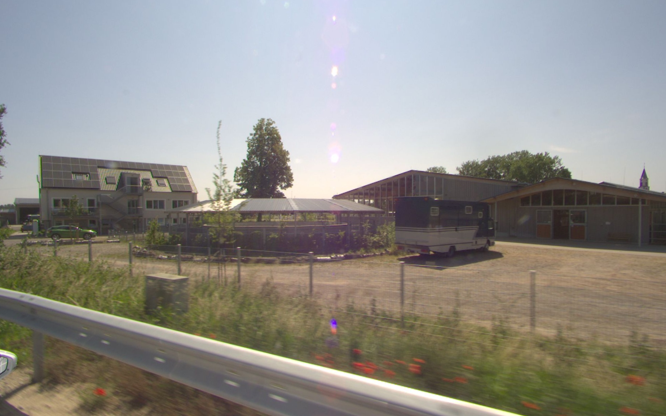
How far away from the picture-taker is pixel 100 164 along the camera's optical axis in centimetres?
5239

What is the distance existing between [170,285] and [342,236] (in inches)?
711

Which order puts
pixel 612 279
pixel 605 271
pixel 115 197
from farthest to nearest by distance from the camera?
pixel 115 197, pixel 605 271, pixel 612 279

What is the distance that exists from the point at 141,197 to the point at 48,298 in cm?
4982

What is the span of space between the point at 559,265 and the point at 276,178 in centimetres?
3367

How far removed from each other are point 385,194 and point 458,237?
35358 mm

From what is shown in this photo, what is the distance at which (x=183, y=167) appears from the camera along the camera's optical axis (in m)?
60.6

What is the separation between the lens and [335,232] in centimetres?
2833

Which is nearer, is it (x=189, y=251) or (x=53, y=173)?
(x=189, y=251)

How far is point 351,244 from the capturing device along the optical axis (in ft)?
78.5

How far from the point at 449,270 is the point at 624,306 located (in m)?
7.66

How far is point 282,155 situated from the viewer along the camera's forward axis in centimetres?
4669

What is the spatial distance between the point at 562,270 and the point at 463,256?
21.1 feet

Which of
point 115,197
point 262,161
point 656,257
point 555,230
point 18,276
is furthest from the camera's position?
point 115,197

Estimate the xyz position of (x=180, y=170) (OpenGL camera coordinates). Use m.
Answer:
(-25.52, 6.02, -59.42)

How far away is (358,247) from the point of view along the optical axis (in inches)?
961

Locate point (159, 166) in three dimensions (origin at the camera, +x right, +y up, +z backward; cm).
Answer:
(-2847, 665, -5825)

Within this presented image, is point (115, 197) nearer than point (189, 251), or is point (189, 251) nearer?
point (189, 251)

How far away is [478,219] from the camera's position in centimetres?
2421

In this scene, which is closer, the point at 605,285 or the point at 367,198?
the point at 605,285

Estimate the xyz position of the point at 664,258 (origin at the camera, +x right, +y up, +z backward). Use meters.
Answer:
(20.45, -2.98, -21.90)

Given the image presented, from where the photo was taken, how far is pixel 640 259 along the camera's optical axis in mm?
21744

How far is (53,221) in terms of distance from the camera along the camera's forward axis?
45715 mm
